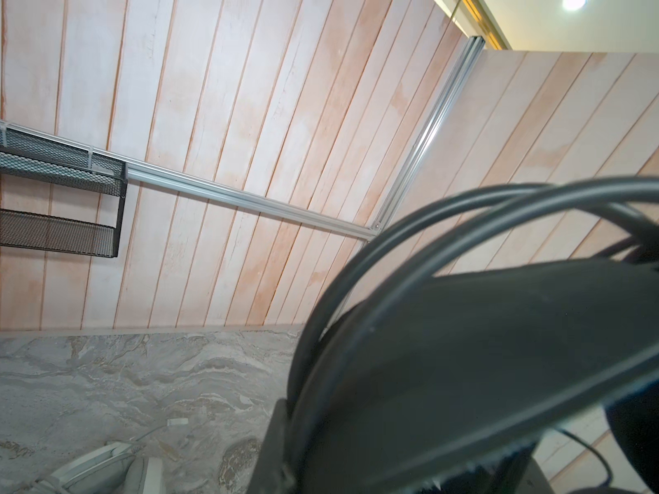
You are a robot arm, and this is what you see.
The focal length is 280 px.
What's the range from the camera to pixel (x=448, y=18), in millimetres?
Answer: About 778 mm
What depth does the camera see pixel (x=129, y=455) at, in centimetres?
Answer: About 35.7 cm
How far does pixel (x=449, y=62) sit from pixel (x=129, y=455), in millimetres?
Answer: About 1095 mm
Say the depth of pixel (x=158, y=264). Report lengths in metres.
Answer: About 0.628 m
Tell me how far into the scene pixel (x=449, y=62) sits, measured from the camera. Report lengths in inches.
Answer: About 33.2 in
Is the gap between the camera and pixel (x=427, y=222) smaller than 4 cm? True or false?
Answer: False
